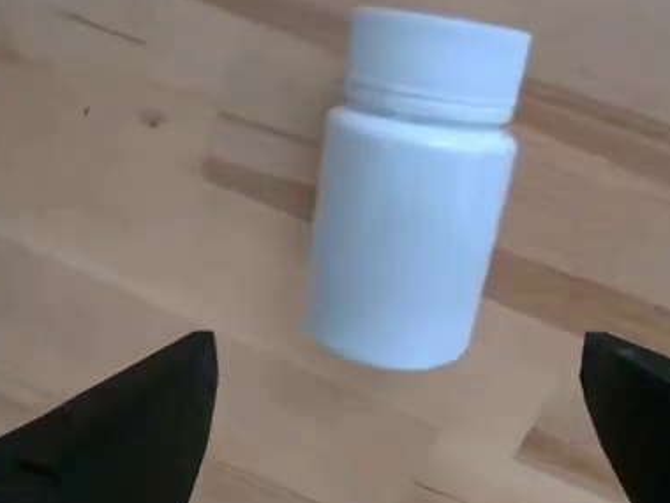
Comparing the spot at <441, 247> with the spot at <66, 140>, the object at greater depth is the spot at <66, 140>.
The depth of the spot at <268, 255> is 16.2cm.
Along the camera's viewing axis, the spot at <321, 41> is 13.9cm out.
